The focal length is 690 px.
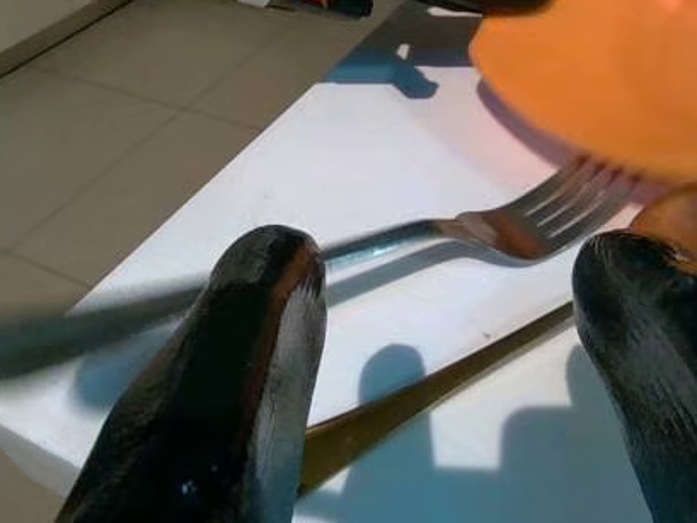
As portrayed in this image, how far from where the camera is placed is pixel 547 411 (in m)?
0.166

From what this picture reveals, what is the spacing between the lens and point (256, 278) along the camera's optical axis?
86 millimetres

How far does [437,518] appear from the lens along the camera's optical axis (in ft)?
0.504

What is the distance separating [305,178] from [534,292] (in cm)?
9.2

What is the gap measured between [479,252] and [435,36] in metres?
0.134

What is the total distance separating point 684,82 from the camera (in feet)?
0.788

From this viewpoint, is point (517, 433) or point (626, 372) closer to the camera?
point (626, 372)

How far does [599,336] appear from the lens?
0.096 m

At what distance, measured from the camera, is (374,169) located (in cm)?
24.0

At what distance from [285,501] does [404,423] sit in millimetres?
90

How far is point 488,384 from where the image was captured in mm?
173

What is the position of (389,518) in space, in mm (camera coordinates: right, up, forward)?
(9, -56, 155)

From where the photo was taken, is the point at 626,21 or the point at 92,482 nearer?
the point at 92,482

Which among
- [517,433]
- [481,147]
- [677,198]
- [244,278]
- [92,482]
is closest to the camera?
[92,482]

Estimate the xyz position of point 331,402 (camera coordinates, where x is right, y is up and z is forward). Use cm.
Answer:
(-0.4, -3.5, 17.7)

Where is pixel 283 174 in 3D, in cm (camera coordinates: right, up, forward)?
(-2.3, 3.1, 24.6)

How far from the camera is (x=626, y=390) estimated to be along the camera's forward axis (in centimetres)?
8.8

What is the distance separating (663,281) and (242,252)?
0.053 metres

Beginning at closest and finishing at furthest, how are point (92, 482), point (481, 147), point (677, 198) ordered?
point (92, 482)
point (677, 198)
point (481, 147)

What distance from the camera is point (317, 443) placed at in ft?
0.556

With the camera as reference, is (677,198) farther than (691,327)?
Yes

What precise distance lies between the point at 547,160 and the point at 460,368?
0.090 m
